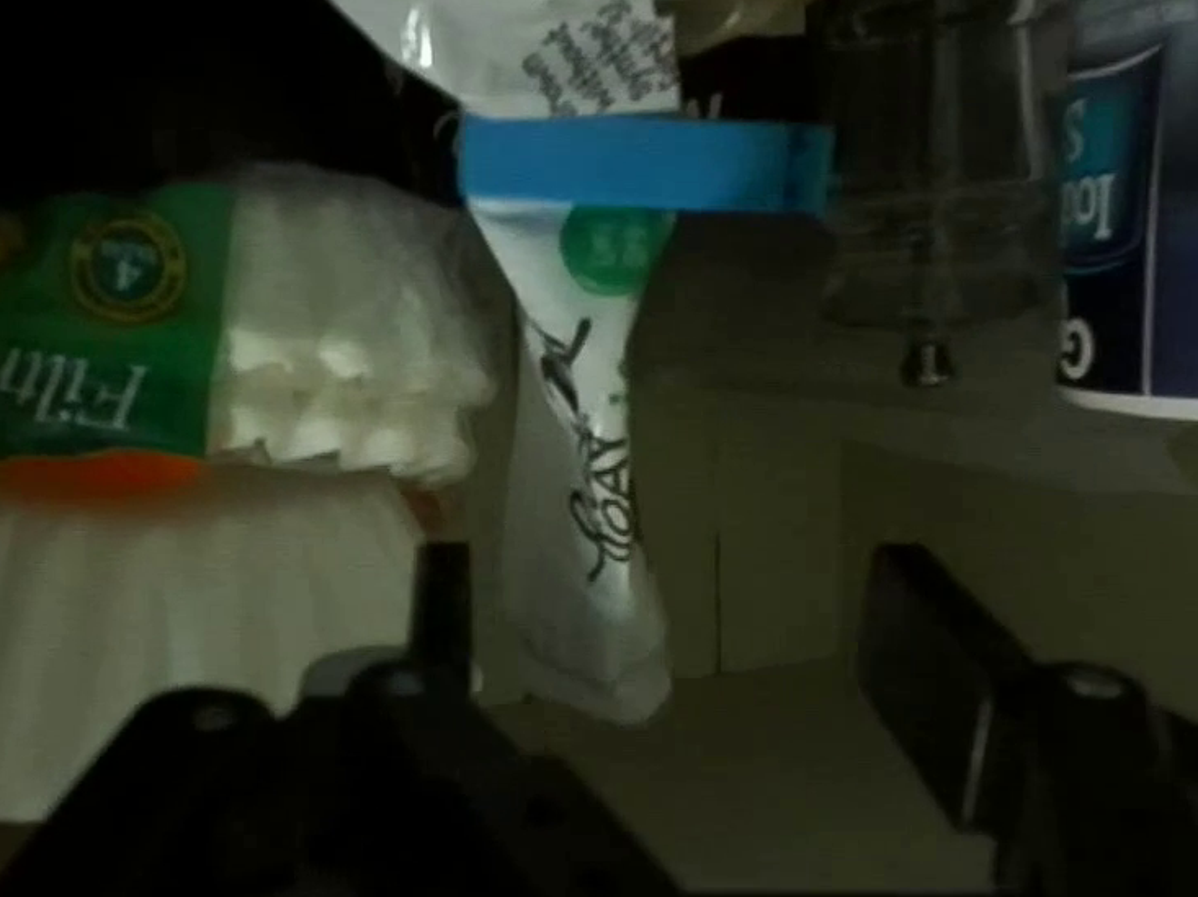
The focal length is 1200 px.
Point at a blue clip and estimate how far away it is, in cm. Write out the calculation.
Position in the image: (643, 164)
Endpoints: (457, 155), (831, 171)
Size in the image = sqrt((831 - 457)^2 + (171 - 155)^2) = 374 px
Physical size: about 6.3 cm
Depth = focal length * physical size / size in the image = 1200 * 6.3 / 374 = 20.2 cm
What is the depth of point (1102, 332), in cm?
25.4
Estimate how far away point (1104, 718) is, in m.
0.115
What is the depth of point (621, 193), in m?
0.196
